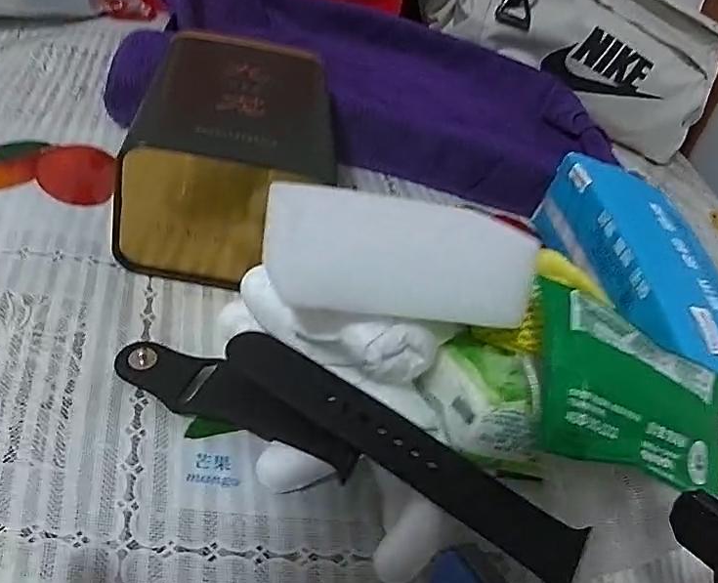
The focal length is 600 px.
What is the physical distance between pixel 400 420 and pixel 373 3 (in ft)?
1.40

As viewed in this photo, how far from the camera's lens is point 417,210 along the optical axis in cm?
19.1

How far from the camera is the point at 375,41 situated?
1.586 feet

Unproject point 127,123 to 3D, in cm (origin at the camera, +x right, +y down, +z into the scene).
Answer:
(-12.1, -9.6, 30.4)

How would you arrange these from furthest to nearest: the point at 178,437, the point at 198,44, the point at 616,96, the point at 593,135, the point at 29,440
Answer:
the point at 616,96
the point at 593,135
the point at 198,44
the point at 178,437
the point at 29,440

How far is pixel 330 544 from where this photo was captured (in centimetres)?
17.7

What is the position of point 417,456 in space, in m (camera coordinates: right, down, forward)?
(0.019, 0.049, 0.180)

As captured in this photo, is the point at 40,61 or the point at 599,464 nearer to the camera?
the point at 599,464

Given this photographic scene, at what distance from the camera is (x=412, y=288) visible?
18.0cm

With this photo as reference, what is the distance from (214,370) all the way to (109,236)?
0.09m

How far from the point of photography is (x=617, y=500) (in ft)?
0.62

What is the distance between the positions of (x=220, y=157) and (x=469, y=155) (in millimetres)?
184

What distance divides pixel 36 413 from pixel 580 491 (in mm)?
186

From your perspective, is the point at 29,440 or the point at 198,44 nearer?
the point at 29,440

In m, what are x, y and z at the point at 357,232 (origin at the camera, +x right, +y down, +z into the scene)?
(0.000, -0.017, 0.174)

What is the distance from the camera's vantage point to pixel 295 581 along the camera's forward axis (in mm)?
165

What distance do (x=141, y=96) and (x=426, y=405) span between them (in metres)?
0.22

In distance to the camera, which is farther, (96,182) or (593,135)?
(593,135)

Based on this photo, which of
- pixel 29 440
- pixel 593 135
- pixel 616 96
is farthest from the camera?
pixel 616 96

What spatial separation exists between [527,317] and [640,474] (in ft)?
0.23

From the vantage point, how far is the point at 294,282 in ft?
0.56

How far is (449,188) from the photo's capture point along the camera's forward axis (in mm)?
356

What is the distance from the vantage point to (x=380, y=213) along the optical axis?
0.18 metres
